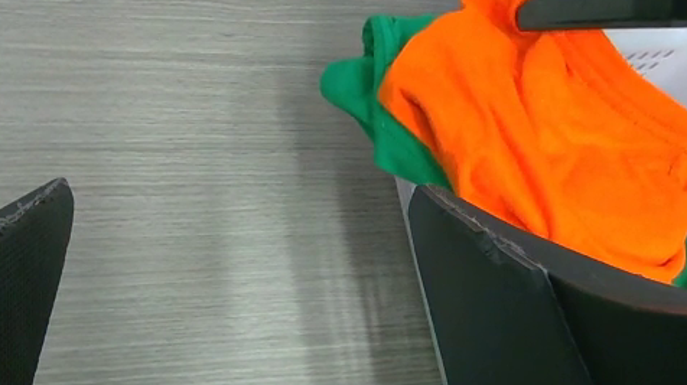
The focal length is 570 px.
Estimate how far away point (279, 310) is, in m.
0.37
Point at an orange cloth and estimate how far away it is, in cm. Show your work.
Pixel: (549, 134)
Edges: (449, 14), (682, 264)
Apparent span = sqrt((682 - 449)^2 + (264 - 14)^2) = 342 px
Physical span: about 17.5 cm
Depth = focal length * physical span / apparent span = 570 * 17.5 / 342 = 29.2 cm
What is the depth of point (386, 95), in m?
0.29
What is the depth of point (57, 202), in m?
0.14
